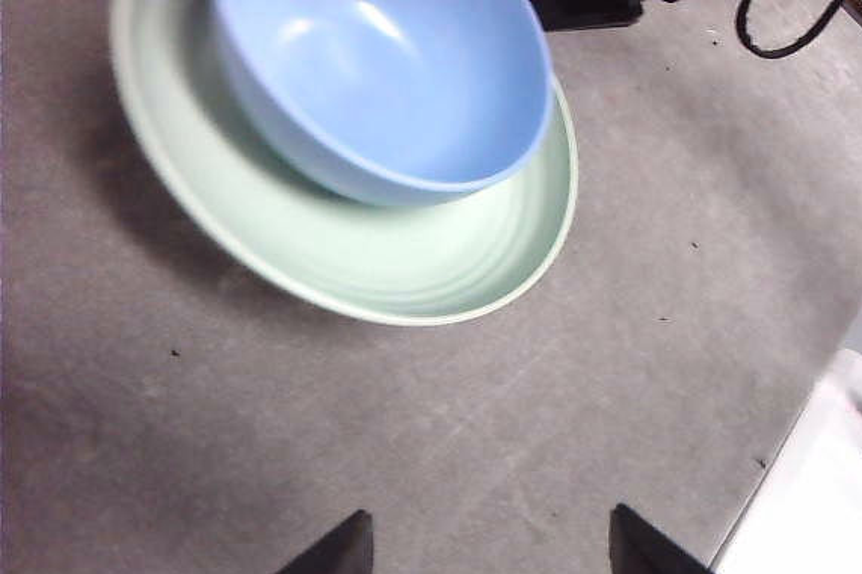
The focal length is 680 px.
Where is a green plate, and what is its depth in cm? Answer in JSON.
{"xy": [447, 263], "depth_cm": 37.4}
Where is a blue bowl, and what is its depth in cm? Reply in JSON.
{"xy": [397, 101], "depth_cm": 36.2}
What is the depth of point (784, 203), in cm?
55.8
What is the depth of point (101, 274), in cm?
30.0
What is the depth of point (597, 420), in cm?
38.1
